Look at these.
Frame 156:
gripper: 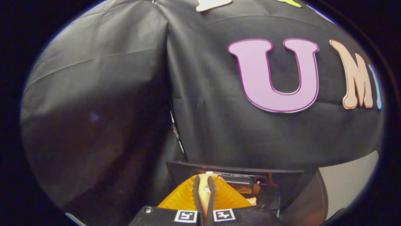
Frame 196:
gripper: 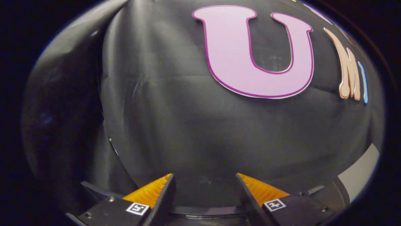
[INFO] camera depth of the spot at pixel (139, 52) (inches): 9.7
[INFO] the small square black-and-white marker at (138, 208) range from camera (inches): 2.1
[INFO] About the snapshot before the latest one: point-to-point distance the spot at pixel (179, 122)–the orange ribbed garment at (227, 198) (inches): 16.7
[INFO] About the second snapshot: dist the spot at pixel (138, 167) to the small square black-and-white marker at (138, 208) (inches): 11.8
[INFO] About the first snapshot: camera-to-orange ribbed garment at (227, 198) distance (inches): 3.0
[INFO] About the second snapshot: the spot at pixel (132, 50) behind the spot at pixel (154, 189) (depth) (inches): 5.5
